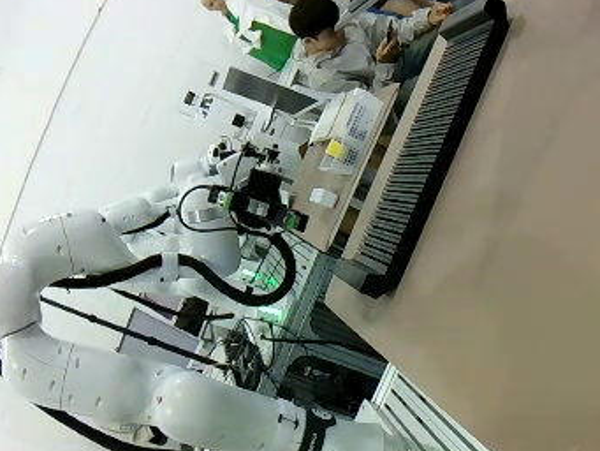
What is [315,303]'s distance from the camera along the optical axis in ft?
7.505

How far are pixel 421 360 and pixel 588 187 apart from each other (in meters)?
0.295

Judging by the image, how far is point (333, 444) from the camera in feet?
3.236

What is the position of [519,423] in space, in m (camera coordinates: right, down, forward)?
(0.185, 0.166, 0.494)

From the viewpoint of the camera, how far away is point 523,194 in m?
0.652

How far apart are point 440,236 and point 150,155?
14.846 feet

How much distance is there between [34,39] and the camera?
4.796 meters

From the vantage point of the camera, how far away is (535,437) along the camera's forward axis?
0.466 m

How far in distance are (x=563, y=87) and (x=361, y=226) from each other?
557mm

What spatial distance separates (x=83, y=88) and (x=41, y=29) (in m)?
0.644

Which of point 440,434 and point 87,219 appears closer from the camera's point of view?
point 440,434

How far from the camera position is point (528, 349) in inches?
20.82

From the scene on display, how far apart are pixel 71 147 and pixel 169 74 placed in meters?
0.991

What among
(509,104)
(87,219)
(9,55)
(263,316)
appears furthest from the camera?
(9,55)

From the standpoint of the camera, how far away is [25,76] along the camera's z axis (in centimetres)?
481.9

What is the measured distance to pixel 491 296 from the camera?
630 mm

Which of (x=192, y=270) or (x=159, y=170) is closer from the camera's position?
(x=192, y=270)

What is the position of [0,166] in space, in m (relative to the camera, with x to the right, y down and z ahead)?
(-2.484, -0.523, 4.860)

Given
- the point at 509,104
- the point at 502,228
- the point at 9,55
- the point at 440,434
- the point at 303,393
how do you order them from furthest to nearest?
the point at 9,55 → the point at 303,393 → the point at 440,434 → the point at 509,104 → the point at 502,228

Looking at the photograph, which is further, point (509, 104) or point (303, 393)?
point (303, 393)

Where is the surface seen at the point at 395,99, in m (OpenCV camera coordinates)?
(0.319, -0.435, 2.129)

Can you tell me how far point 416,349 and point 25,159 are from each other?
15.914ft

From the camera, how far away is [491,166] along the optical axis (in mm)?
753
